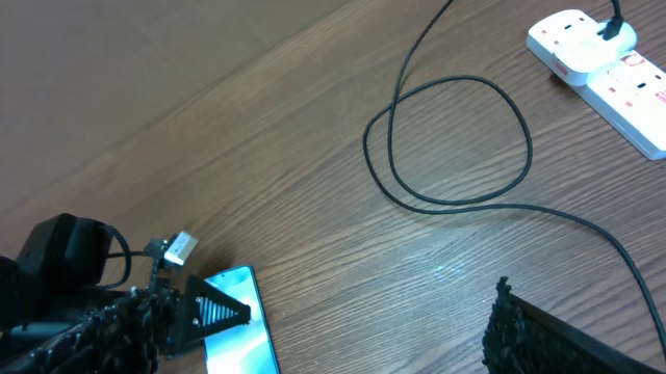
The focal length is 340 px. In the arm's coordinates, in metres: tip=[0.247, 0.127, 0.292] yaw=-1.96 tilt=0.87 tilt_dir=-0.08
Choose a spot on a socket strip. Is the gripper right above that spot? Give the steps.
Socket strip: at (622, 92)
Where the gripper would land: (425, 319)
Gap right in the image ≈ 0.225 m
Gap up in the image ≈ 0.221 m
Image right, in the arm's axes = (cos(yaw), sin(yaw)) = (cos(-1.96), sin(-1.96)) = (-0.379, -0.925)
Image up, in the arm's axes = (-sin(yaw), cos(yaw)) = (0.925, -0.379)
Move = gap right × image right + gap up × image up = 0.225 × (-0.379, -0.925) + 0.221 × (0.925, -0.379) = (0.119, -0.292) m
Target = tip + move = (0.247, 0.127) + (0.119, -0.292) = (0.366, -0.165) m
Distance to move = √(0.119² + (-0.292)²) = 0.315 m
Lined up (within 0.02 m)? 0.315 ≥ 0.02, so no
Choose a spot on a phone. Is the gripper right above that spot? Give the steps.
Phone: at (239, 347)
Where the gripper would land: (425, 319)
Gap right in the image ≈ -0.225 m
Gap up in the image ≈ -0.033 m
Image right, in the arm's axes = (cos(yaw), sin(yaw)) = (cos(-1.96), sin(-1.96)) = (-0.379, -0.925)
Image up, in the arm's axes = (-sin(yaw), cos(yaw)) = (0.925, -0.379)
Move = gap right × image right + gap up × image up = -0.225 × (-0.379, -0.925) + (-0.033) × (0.925, -0.379) = (0.055, 0.221) m
Target = tip + move = (0.247, 0.127) + (0.055, 0.221) = (0.302, 0.348) m
Distance to move = √(0.055² + 0.221²) = 0.228 m
Lined up (within 0.02 m)? 0.228 ≥ 0.02, so no
